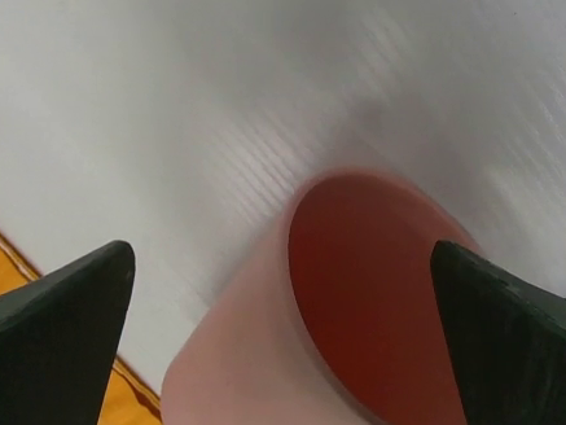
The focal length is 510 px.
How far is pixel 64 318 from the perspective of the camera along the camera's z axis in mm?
105

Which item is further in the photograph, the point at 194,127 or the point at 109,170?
the point at 109,170

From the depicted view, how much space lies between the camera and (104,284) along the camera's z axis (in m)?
0.126

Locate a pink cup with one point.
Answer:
(327,344)

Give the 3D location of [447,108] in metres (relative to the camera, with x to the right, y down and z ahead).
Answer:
(0.053, -0.033, 0.159)

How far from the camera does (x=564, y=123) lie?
0.149 meters

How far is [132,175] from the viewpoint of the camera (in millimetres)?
223

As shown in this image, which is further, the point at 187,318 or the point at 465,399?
the point at 187,318

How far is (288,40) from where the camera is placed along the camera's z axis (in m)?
0.166

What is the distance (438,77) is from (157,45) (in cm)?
10.1

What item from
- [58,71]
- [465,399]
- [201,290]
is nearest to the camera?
[465,399]

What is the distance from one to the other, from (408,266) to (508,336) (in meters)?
0.071

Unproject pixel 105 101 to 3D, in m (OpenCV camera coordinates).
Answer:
(-0.073, -0.046, 0.208)

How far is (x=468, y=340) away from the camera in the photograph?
4.79 inches

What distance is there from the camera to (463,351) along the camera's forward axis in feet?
0.413

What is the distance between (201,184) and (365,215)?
2.99 inches

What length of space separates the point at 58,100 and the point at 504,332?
195 millimetres

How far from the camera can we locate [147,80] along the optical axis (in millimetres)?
195
